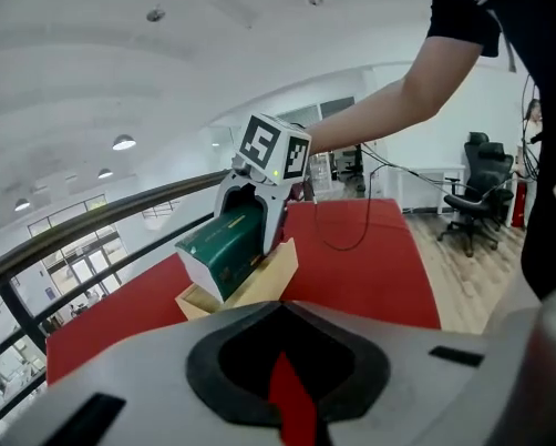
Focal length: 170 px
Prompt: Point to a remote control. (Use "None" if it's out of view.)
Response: None

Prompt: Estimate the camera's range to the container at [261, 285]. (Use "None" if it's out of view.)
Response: 0.262 metres.

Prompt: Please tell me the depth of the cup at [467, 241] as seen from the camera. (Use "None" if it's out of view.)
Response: None

